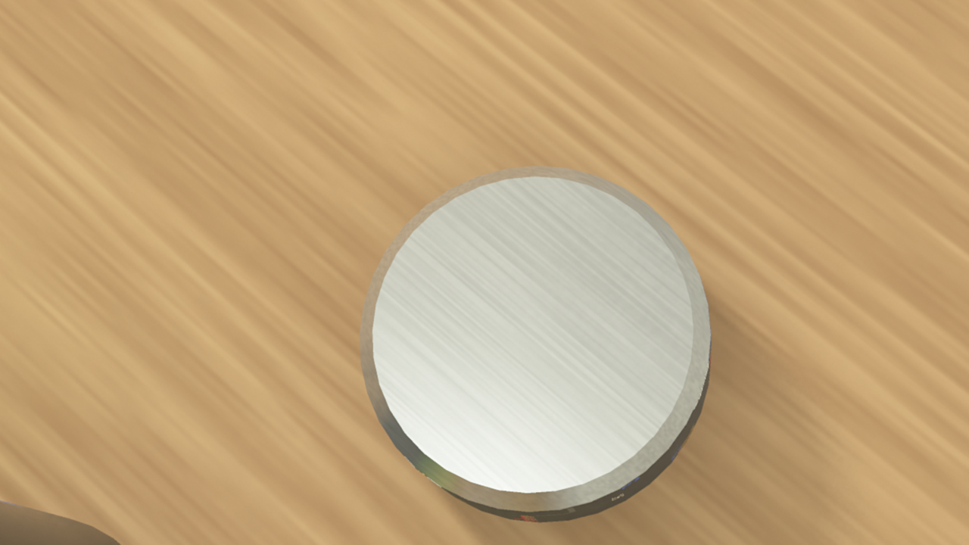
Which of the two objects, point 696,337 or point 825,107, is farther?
point 825,107

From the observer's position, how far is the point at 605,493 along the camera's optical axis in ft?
1.295

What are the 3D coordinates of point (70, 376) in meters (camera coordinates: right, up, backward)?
(-0.111, -0.028, -0.452)

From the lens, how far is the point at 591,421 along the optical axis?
0.396m

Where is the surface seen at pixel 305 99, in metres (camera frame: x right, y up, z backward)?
(-0.049, 0.047, -0.462)

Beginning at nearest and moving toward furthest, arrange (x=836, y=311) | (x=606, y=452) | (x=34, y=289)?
(x=606, y=452)
(x=836, y=311)
(x=34, y=289)

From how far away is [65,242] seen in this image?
462mm

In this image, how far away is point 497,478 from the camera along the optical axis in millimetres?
395

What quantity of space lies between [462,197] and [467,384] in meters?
0.047

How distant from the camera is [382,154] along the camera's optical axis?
0.456 m

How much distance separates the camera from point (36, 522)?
382 millimetres

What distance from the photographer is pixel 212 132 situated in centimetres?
46.4

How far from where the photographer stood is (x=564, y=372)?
399 mm

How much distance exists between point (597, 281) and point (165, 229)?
0.127 meters

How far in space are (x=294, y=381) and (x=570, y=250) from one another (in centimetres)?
8.7

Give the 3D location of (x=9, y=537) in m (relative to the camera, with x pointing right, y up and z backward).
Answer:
(-0.099, -0.055, -0.351)

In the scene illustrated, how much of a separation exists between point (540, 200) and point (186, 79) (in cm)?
11.8

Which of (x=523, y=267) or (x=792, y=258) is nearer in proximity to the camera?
(x=523, y=267)

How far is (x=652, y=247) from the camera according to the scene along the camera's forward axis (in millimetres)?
404

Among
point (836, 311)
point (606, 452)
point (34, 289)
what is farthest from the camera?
point (34, 289)

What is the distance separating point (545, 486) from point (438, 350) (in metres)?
0.041

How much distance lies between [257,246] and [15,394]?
7.6 cm

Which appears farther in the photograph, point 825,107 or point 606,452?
point 825,107
